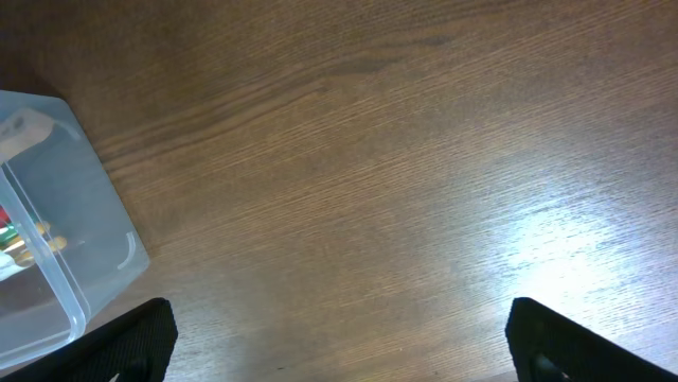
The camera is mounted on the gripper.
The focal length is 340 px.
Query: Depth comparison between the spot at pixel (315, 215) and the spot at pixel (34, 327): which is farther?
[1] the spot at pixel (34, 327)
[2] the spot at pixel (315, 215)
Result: 1
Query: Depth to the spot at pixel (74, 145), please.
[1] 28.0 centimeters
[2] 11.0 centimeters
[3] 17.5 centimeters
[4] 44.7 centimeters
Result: 1
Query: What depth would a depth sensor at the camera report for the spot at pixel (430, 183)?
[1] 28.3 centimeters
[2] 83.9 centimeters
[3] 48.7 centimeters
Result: 1
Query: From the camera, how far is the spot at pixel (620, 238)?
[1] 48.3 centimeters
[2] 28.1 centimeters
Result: 2
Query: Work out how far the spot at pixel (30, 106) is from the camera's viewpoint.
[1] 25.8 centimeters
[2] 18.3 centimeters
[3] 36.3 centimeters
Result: 1
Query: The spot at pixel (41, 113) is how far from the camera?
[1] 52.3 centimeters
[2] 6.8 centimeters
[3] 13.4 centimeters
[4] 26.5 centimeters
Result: 4
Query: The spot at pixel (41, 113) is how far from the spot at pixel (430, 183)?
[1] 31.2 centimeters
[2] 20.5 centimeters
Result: 1
